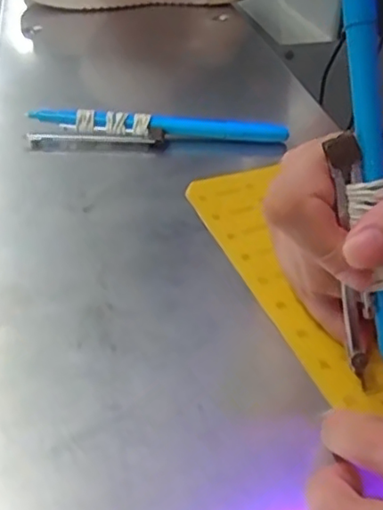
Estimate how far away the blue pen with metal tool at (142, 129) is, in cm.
39.4
